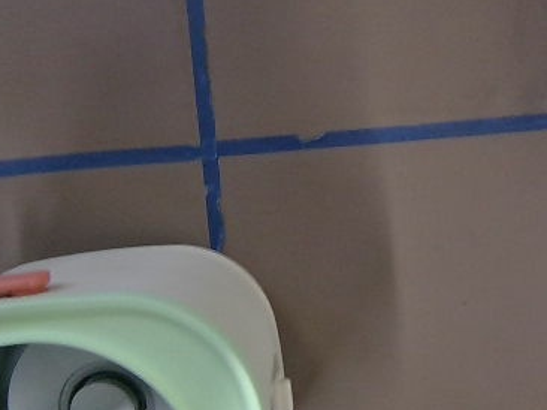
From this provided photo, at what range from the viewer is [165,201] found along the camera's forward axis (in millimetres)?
436

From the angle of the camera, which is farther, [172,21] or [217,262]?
[172,21]

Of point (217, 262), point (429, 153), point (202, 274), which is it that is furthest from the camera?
point (429, 153)

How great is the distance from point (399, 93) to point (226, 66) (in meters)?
0.106

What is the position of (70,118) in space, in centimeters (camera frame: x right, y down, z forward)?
(-12.2, -5.2, 43.3)

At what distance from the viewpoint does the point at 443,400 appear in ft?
1.445

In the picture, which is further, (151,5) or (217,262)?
(151,5)

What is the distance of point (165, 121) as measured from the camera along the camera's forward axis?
428mm

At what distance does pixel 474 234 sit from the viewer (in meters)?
0.423

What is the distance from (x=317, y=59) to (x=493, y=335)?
0.679 feet

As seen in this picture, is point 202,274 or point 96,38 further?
point 96,38

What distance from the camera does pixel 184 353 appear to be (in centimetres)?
27.5

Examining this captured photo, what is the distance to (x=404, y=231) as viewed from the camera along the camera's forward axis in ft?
1.399

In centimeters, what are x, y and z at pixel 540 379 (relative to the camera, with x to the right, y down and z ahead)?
(17.3, 11.3, 43.3)

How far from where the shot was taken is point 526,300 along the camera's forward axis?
426 millimetres

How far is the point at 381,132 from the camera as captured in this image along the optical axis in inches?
16.48

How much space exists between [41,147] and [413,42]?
234mm

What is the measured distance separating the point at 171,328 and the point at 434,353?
21.9 centimetres

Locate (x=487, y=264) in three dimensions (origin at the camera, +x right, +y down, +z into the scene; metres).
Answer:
(0.135, 0.037, 0.425)

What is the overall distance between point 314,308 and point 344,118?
12.1cm

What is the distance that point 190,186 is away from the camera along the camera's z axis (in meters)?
0.433

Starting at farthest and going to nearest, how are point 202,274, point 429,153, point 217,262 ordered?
point 429,153 > point 217,262 > point 202,274

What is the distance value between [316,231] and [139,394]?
0.457 feet
